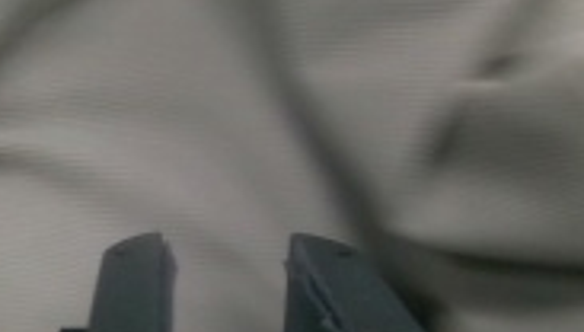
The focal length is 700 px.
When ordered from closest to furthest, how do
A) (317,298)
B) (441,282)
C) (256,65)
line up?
(317,298)
(441,282)
(256,65)

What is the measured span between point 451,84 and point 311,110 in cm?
2.2

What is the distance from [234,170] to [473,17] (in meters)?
0.046

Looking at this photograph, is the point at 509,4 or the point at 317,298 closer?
the point at 317,298

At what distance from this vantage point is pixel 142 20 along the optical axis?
0.452ft

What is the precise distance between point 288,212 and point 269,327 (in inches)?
0.85

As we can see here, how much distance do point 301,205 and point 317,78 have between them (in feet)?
0.071

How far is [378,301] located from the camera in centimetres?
8.2

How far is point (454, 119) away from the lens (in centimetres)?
11.1

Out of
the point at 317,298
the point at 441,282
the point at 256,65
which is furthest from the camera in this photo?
the point at 256,65

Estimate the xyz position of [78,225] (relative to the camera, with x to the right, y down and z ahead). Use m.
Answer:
(-0.036, 0.010, 0.112)

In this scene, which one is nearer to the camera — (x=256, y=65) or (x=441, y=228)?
(x=441, y=228)

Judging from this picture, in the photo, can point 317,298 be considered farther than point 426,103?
No

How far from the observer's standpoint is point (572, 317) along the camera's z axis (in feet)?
0.345

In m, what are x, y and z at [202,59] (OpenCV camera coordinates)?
(-0.017, -0.020, 0.133)

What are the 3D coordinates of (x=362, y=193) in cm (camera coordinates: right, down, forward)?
(1.1, 0.5, 11.4)

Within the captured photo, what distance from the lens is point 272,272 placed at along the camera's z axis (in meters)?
0.110

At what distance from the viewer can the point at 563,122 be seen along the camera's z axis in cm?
11.1

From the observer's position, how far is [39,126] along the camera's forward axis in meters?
0.123

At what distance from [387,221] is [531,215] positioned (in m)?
0.020

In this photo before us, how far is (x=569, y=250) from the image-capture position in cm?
10.7

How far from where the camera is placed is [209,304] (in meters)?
0.105

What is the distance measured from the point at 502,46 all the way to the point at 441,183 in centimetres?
2.6
